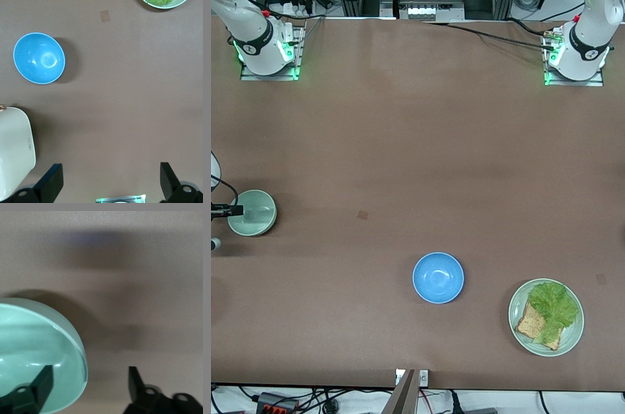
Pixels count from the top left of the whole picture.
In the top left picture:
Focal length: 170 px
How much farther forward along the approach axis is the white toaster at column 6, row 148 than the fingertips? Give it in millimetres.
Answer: 252 mm
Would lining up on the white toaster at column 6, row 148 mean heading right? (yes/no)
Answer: no
